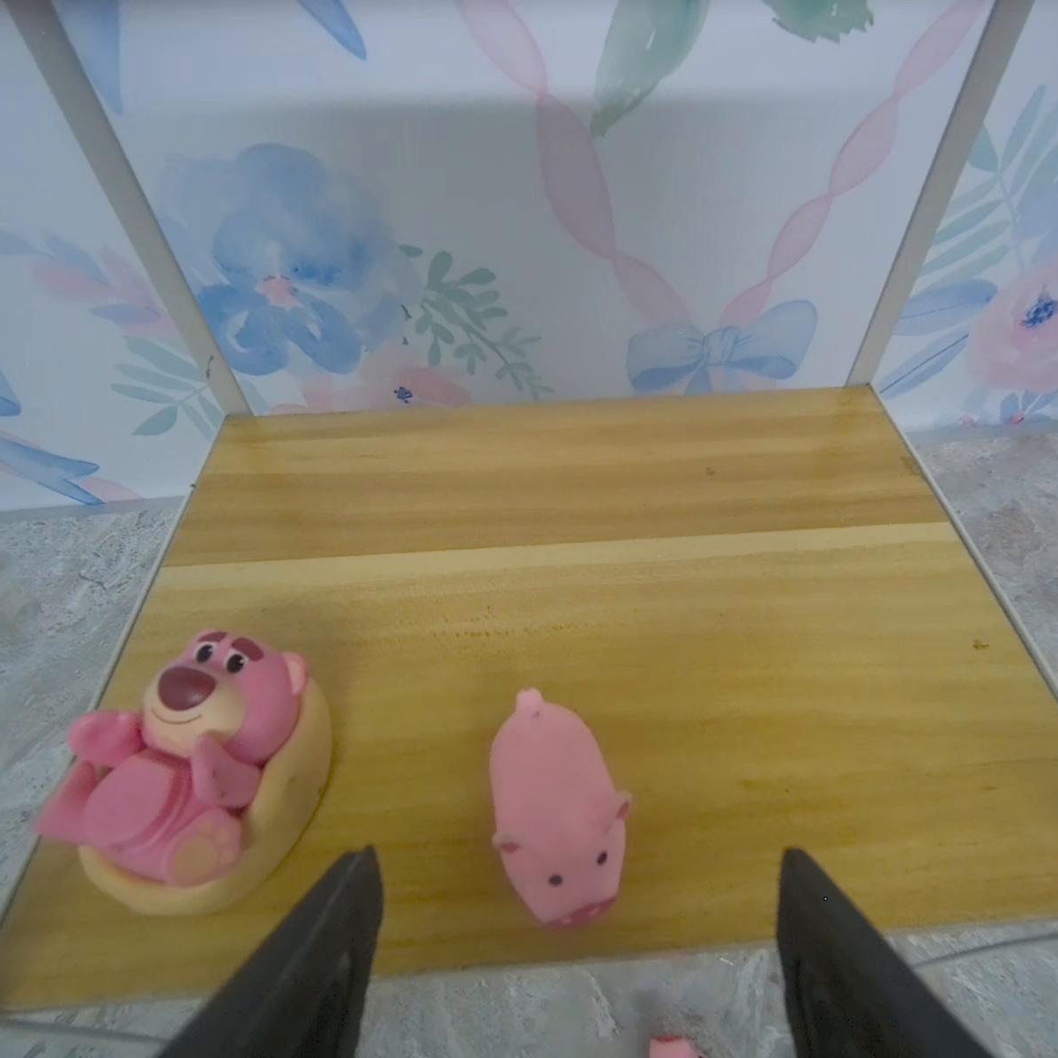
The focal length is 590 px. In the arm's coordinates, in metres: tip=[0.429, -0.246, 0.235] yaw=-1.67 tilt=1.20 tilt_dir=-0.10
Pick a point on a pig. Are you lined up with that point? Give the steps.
Pig: at (562, 814)
Where the gripper would land, going straight down: (576, 950)
Error right in the picture: about -0.003 m
Error up in the picture: about 0.021 m
Picture right, in the arm's axes = (cos(yaw), sin(yaw)) = (cos(-1.67), sin(-1.67)) = (-0.099, -0.995)
Picture up, in the arm's axes = (-sin(yaw), cos(yaw)) = (0.995, -0.099)
Move = error right * picture right + error up * picture up = -0.003 * (-0.099, -0.995) + 0.021 * (0.995, -0.099) = (0.021, 0.001) m
Target = tip + move = (0.429, -0.246) + (0.021, 0.001) = (0.450, -0.245) m
Length of the move = sqrt(0.021^2 + 0.001^2) = 0.021 m
Lined up (within 0.02 m)? 0.021 >= 0.02, so no
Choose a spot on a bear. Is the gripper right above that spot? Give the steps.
Bear: at (189, 771)
Where the gripper would land, going straight down: (576, 950)
Error right in the picture: about -0.089 m
Error up in the picture: about 0.027 m
Picture right, in the arm's axes = (cos(yaw), sin(yaw)) = (cos(-1.67), sin(-1.67)) = (-0.099, -0.995)
Picture up, in the arm's axes = (-sin(yaw), cos(yaw)) = (0.995, -0.099)
Move = error right * picture right + error up * picture up = -0.089 * (-0.099, -0.995) + 0.027 * (0.995, -0.099) = (0.036, 0.086) m
Target = tip + move = (0.429, -0.246) + (0.036, 0.086) = (0.465, -0.160) m
Length of the move = sqrt(0.036^2 + 0.086^2) = 0.093 m
Lined up (within 0.02 m)? 0.093 >= 0.02, so no
